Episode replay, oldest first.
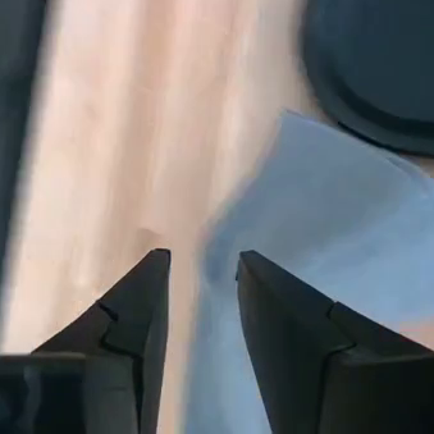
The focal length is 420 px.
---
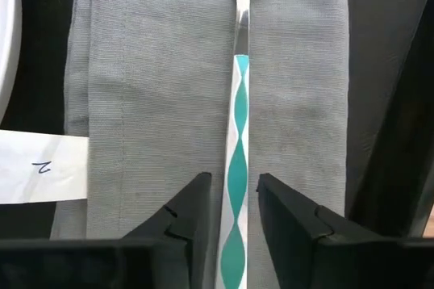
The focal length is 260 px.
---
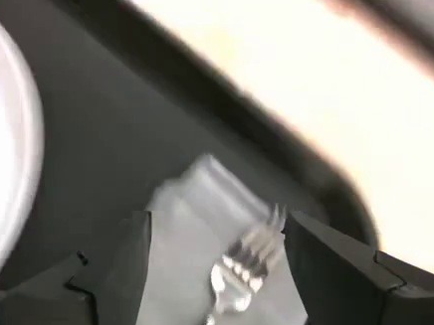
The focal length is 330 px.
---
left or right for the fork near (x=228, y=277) Right
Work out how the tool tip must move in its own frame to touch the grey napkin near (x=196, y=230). Left 0.009 m, down 0.047 m, forward 0.079 m
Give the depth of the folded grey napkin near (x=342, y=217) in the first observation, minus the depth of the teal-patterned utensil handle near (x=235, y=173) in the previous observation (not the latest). 0.112 m
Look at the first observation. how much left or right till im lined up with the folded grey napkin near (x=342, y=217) Right 0.081 m
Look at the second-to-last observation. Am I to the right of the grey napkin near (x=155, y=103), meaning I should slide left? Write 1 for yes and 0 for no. 1
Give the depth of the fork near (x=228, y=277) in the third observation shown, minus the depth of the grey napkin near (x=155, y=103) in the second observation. 0.085 m
